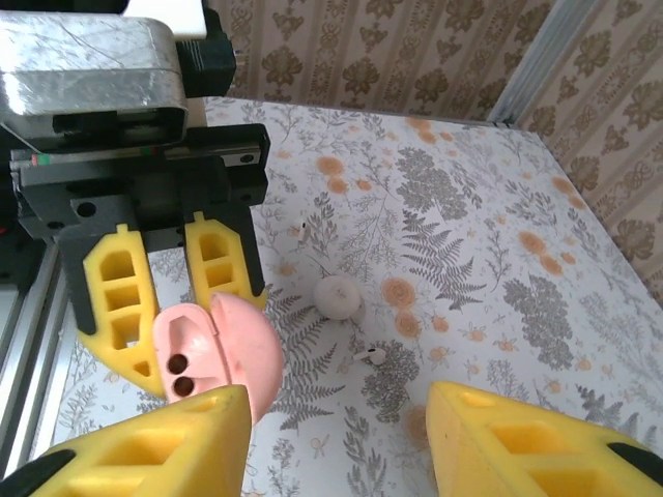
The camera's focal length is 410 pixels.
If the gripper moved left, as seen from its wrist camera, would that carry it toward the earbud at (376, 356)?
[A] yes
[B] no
[B] no
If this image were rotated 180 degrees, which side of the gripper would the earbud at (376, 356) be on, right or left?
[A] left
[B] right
[A] left
